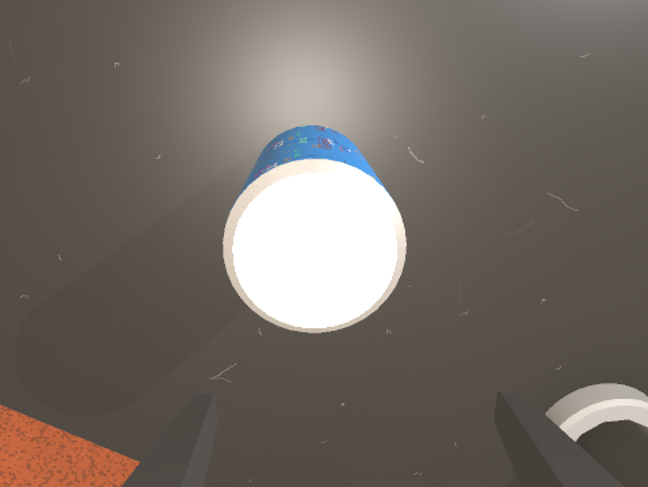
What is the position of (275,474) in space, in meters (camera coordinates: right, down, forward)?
(-0.034, 0.161, 0.364)

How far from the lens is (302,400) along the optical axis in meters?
0.346

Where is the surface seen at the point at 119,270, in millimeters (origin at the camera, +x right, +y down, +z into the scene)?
(-123, 16, 312)

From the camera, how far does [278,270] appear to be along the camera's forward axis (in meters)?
0.186

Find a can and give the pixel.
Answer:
[314,234]

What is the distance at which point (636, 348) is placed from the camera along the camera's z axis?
0.342 meters

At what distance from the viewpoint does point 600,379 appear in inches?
13.73

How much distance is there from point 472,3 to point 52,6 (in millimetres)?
216

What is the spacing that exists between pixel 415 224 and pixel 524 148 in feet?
0.245

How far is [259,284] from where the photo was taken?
0.187 m

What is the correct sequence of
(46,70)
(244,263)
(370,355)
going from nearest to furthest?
(244,263), (46,70), (370,355)

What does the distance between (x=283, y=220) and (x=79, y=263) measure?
0.186 meters

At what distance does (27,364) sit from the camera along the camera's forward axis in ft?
1.083

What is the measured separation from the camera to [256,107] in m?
0.286

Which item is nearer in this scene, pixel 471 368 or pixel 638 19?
pixel 638 19

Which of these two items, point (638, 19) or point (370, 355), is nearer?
point (638, 19)

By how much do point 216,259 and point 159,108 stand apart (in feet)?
0.299

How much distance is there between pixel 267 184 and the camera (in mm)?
176
